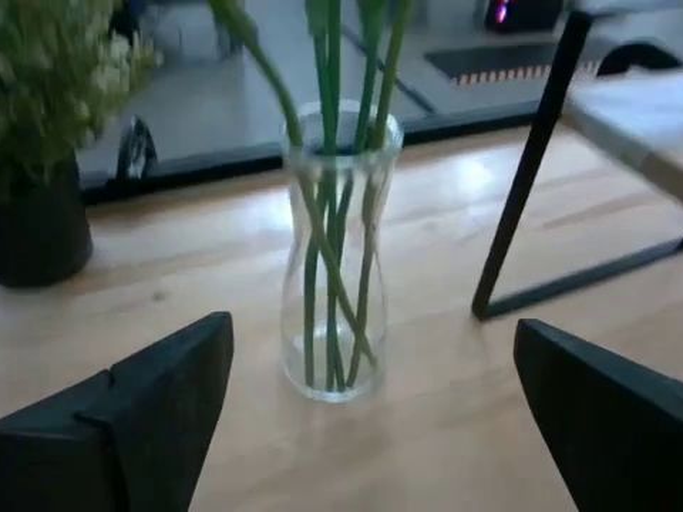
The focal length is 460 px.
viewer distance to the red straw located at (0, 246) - not in this picture
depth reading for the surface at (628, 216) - 38 cm
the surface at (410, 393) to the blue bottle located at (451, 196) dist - no blue bottle in this image
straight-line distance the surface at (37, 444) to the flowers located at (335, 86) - 16 cm
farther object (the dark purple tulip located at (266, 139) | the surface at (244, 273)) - no dark purple tulip in this image
